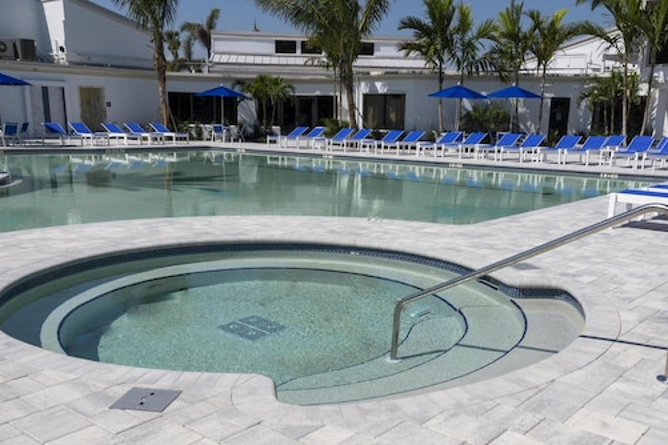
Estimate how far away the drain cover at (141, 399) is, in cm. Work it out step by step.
Endpoints: (109, 407), (181, 391)
Physical span ~ 40.5 cm
Apparent span = sqrt((181 - 109)**2 + (407 - 391)**2) = 74 px
Focal length ~ 590 px
Depth = focal length * physical span / apparent span = 590 * 40.5 / 74 = 322.9 cm
